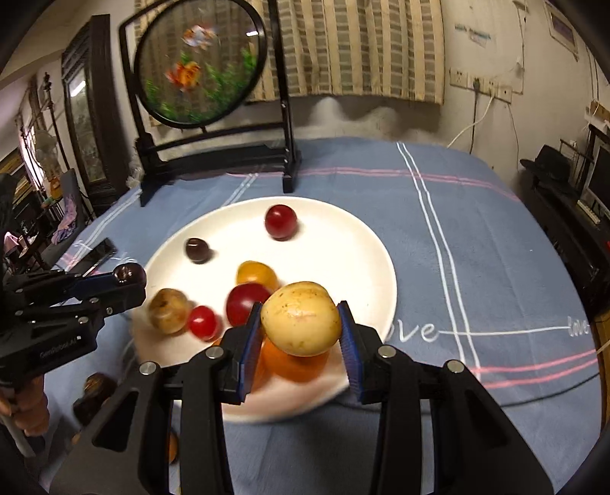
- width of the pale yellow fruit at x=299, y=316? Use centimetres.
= 3.4
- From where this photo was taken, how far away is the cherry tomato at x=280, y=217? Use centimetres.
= 25.8
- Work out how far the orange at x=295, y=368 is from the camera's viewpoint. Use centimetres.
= 13.5
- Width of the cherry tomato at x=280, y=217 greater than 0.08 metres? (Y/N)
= N.
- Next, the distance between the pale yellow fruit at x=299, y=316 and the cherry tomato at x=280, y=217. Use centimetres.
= 17.5
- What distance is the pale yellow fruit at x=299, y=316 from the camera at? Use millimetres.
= 96
